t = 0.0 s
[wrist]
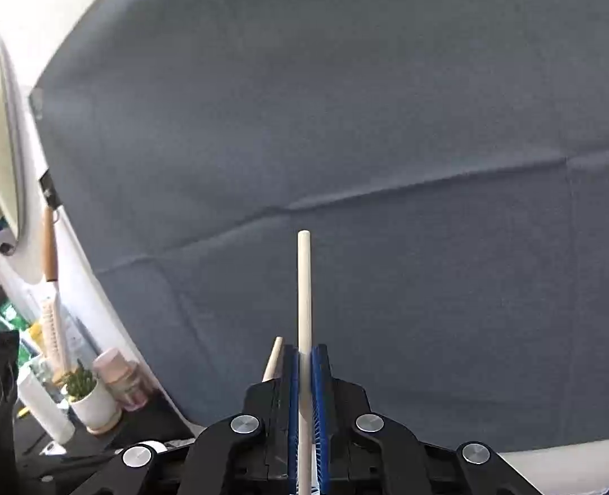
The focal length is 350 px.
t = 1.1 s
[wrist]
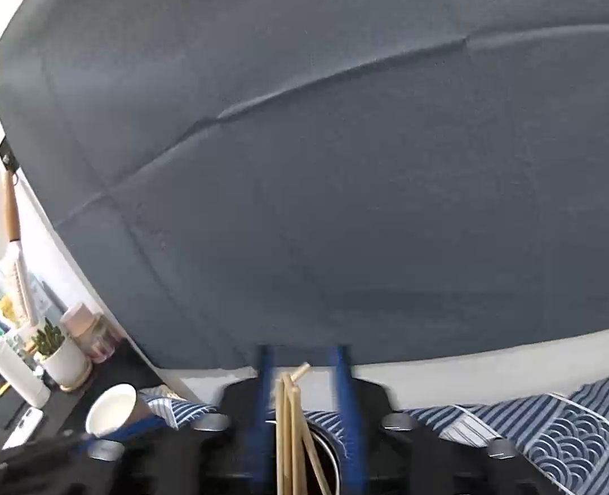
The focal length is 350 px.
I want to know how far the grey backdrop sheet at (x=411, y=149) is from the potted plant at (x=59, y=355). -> 0.582 meters
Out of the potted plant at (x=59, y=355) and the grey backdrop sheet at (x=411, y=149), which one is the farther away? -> the potted plant
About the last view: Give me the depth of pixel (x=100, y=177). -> 0.359 meters
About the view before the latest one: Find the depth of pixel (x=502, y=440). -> 0.281 meters
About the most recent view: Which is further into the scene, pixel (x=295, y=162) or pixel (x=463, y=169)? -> pixel (x=295, y=162)
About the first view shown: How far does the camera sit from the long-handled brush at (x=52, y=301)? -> 0.409 meters
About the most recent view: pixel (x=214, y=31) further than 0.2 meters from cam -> yes
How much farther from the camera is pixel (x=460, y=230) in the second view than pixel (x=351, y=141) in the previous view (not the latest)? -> 0.041 meters
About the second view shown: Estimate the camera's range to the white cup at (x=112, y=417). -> 0.381 meters
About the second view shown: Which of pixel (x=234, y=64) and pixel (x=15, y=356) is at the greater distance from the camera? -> pixel (x=15, y=356)
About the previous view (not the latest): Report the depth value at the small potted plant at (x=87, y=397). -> 0.446 meters
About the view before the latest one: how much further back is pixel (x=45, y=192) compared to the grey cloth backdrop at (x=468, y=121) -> 0.250 meters
